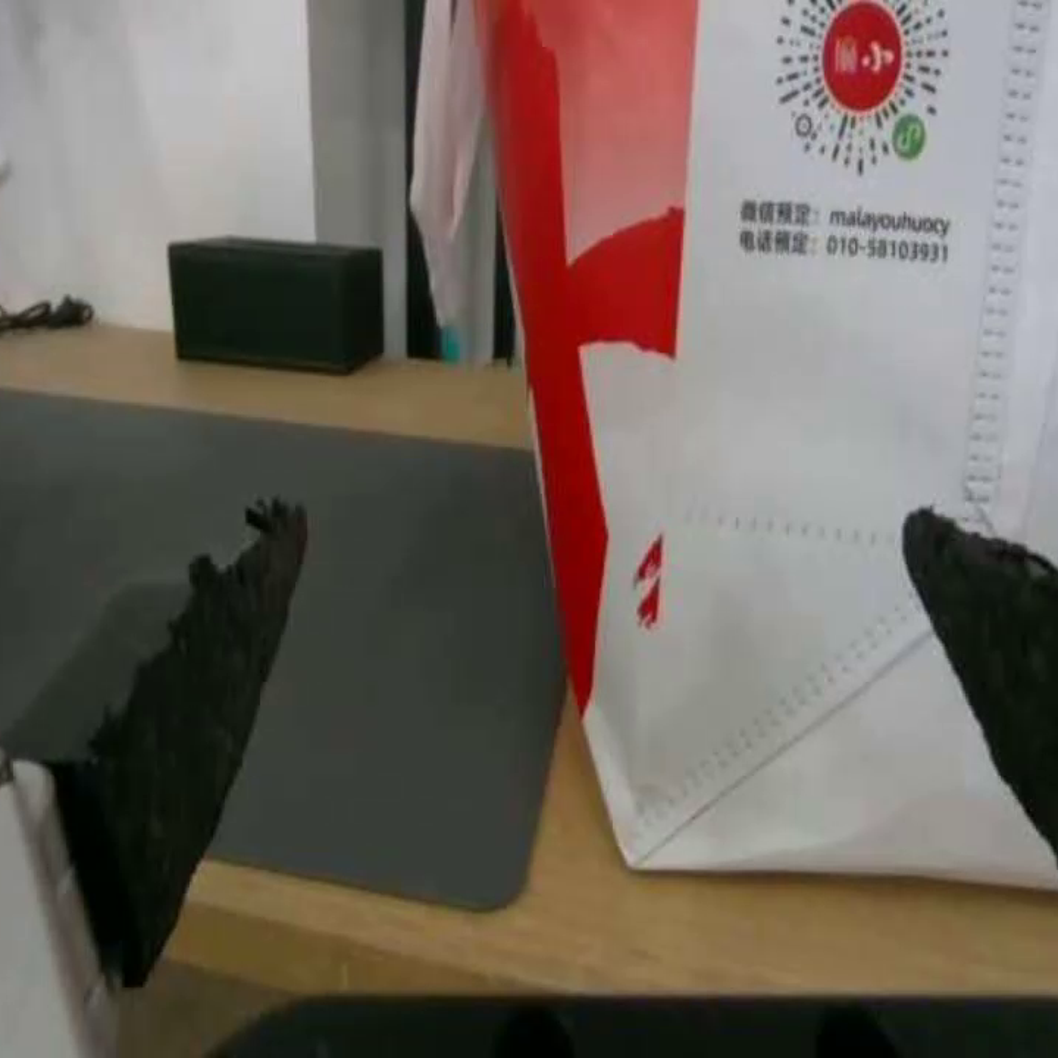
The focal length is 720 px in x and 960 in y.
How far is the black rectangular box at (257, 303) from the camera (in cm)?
77.0
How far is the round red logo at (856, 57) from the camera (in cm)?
18.9
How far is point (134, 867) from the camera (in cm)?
7.6
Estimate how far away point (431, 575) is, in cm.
41.9
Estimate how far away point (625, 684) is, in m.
0.243
